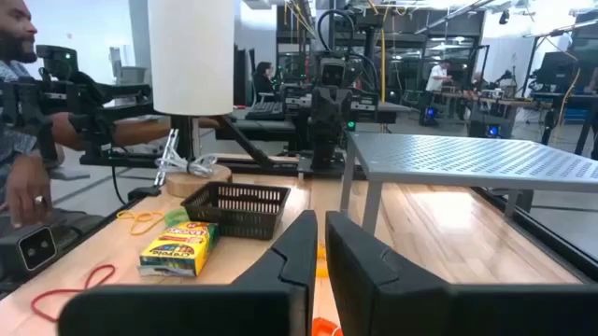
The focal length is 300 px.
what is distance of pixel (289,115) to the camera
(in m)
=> 1.166 meters.
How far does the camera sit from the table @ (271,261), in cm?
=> 6.8 centimeters.
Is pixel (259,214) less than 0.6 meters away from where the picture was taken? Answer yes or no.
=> Yes.
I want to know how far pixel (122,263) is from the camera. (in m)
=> 0.394 meters.
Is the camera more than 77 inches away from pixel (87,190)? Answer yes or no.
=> No.
